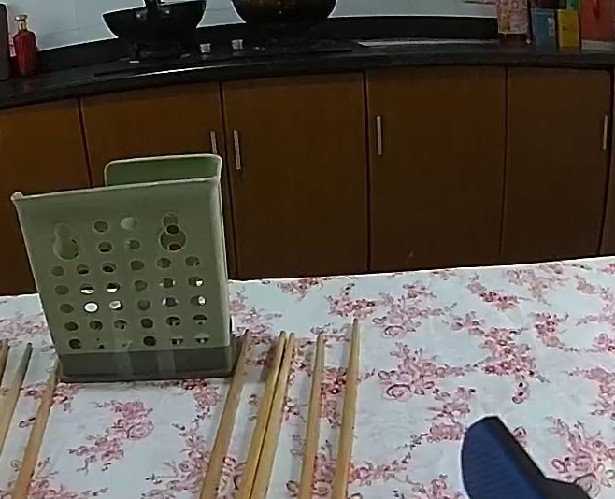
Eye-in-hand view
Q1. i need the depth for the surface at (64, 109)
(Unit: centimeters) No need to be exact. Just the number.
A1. 140

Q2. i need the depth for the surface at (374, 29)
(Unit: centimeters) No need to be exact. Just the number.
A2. 196

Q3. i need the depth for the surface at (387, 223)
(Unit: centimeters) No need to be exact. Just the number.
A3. 164

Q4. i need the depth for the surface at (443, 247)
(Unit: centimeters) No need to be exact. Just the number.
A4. 169

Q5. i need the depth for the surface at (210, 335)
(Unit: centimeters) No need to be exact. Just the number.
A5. 38

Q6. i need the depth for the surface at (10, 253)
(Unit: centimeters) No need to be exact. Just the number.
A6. 153

